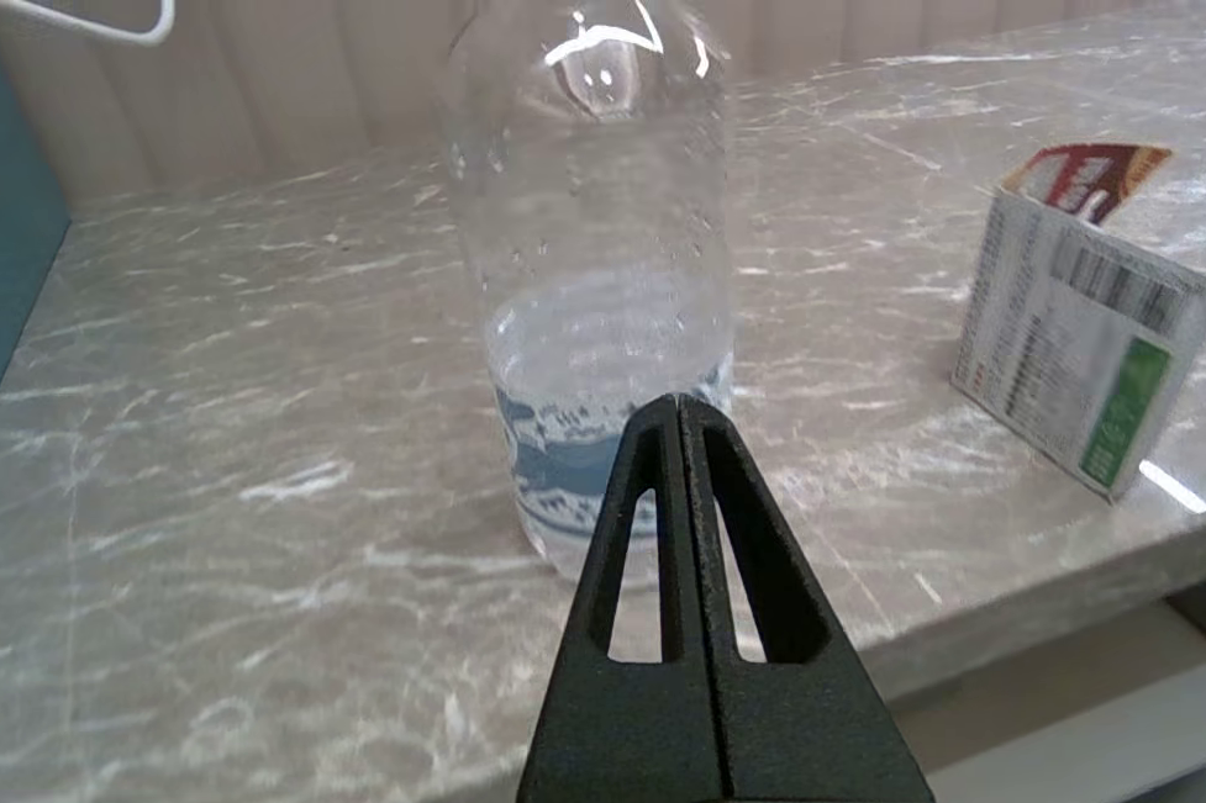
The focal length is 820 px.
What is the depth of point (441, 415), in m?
0.335
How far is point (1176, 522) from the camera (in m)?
0.256
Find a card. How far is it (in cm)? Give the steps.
Position in the image: (1088, 334)
Endpoints: (978, 250), (1199, 354)
Size in the image = √((1199 − 978)² + (354 − 250)²) = 244 px
True size ≈ 8.0 cm
Depth = focal length × true size / size in the image = 820 × 8.0 / 244 = 26.9 cm
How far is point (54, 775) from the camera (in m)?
0.220
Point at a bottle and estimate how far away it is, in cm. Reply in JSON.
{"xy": [594, 247], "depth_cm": 17.5}
